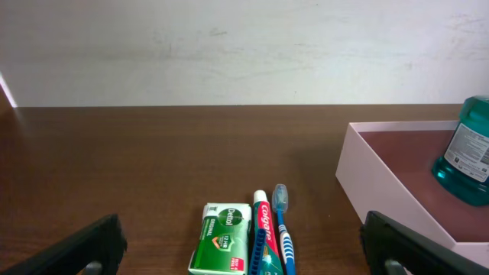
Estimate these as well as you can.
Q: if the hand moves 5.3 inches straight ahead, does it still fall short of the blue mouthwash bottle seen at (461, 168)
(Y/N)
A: Y
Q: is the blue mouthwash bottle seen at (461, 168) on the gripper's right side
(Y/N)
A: Y
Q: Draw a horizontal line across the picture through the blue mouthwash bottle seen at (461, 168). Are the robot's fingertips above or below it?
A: below
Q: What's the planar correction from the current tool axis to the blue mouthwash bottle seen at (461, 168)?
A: right: 11.4 inches, down: 4.3 inches
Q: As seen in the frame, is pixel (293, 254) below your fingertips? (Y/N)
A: Y
